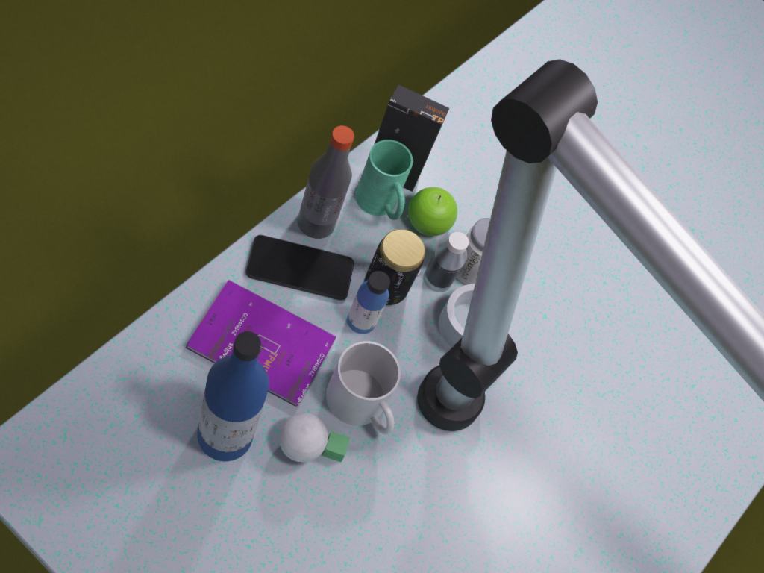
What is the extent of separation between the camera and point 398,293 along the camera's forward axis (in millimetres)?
1555

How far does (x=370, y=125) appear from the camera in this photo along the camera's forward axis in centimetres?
289.1

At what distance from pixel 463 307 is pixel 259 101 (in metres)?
1.416

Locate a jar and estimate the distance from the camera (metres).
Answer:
[398, 262], 1.491 metres

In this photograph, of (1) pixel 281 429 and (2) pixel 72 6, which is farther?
(2) pixel 72 6

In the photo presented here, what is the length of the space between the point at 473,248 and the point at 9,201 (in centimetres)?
144.3

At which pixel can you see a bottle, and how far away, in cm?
[446,262], 154.9 cm

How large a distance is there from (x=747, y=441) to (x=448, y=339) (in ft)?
1.611

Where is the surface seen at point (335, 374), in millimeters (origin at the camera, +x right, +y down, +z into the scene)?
(-64, 120, 1435)

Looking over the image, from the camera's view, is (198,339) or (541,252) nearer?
(198,339)

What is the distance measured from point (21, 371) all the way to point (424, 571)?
1296mm

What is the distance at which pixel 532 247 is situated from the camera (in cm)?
118.7

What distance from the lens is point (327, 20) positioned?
3.036 metres

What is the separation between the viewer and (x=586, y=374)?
1610 mm

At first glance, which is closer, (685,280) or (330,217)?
(685,280)

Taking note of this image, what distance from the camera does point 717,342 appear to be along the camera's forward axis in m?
1.019

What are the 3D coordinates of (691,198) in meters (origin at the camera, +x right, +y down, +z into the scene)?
(0.536, -0.152, 1.821)

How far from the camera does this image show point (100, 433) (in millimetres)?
1406

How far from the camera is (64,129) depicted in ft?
8.776
